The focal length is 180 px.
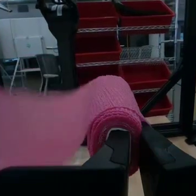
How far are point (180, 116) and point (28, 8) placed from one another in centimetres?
513.7

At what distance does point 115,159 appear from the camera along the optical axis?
6.1cm

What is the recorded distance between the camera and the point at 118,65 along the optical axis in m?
1.910

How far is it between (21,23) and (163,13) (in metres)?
3.786

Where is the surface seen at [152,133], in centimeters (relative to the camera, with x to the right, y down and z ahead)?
(2.7, 1.8, 8.4)

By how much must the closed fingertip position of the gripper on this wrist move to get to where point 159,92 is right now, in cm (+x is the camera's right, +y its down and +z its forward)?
(17.5, -3.7, 43.9)

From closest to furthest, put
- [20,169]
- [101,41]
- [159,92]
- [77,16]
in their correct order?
[20,169] < [77,16] < [159,92] < [101,41]

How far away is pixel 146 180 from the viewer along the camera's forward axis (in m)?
0.077

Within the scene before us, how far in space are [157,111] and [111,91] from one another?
189.3 centimetres

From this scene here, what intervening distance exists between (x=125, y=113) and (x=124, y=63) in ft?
6.054

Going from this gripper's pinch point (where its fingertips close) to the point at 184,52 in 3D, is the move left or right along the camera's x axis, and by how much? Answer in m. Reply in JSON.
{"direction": "right", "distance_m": 0.232}

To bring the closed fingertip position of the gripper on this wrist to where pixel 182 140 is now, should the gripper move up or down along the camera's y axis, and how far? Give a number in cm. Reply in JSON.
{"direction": "down", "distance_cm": 11.7}

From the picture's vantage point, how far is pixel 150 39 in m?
2.295

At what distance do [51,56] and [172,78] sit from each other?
283.5cm

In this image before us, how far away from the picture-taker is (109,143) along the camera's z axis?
2.92 inches

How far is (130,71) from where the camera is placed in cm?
202.8

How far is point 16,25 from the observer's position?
4442 mm

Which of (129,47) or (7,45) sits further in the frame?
(7,45)

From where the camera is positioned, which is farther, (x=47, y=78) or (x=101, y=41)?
(x=47, y=78)

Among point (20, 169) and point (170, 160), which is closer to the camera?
point (20, 169)

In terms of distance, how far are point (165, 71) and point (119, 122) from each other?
2.073 meters

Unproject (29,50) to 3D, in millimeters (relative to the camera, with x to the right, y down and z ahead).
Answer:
(-1693, -1169, 4567)

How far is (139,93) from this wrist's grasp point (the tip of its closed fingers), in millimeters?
1876

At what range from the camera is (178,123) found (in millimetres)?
612

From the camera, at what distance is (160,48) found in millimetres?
2224

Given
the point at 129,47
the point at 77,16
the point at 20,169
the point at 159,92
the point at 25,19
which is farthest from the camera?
the point at 25,19

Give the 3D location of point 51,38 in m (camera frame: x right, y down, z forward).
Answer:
(-1.144, -1.472, 4.534)
